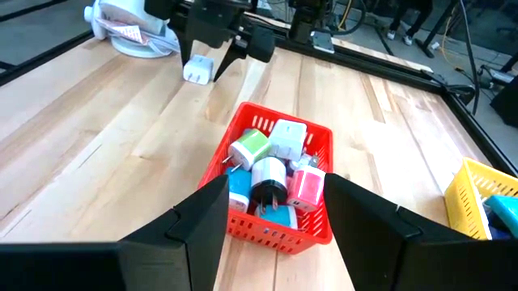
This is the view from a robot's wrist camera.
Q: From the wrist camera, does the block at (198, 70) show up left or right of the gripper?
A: left
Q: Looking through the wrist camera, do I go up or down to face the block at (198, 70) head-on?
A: up
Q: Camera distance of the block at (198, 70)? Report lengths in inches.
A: 16.2 inches
